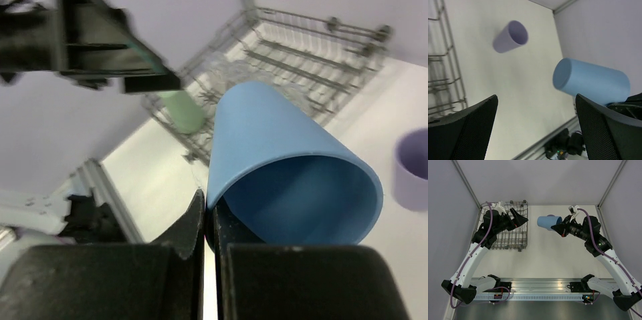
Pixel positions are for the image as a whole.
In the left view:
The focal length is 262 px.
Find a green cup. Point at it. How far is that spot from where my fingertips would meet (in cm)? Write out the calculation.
Where the fingertips would meet: pixel (209, 197), depth ~ 14.9 cm
Green cup: pixel (182, 110), depth ~ 63.6 cm
Forward = object depth - fingertip depth = 63.6 - 14.9 = 48.7 cm
Right of the fingertips ~ -7.2 cm
Down from the fingertips ~ -14.3 cm
Distance = sqrt(forward**2 + right**2 + down**2) = sqrt(48.7**2 + (-7.2)**2 + (-14.3)**2) = 51.3 cm
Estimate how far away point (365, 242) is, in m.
0.421
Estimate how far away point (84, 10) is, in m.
0.214
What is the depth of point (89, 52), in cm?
21.9
